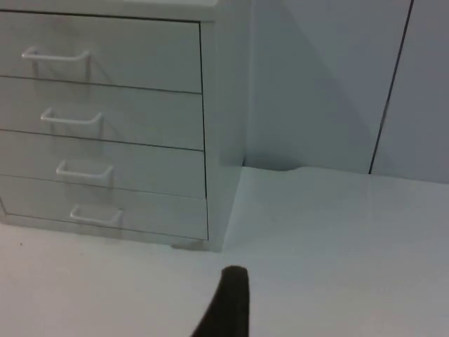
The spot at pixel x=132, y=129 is 20cm above the tabletop.
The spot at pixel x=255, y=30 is 24cm above the tabletop.
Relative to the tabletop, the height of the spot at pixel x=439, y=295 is 0cm.
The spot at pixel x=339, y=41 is 23cm above the tabletop.
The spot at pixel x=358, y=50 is 22cm above the tabletop.
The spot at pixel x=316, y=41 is 23cm above the tabletop.
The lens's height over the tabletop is 44cm.
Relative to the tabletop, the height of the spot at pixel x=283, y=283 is 0cm.
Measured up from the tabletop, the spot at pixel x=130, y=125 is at 20cm.
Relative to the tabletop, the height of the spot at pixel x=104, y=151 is 16cm.
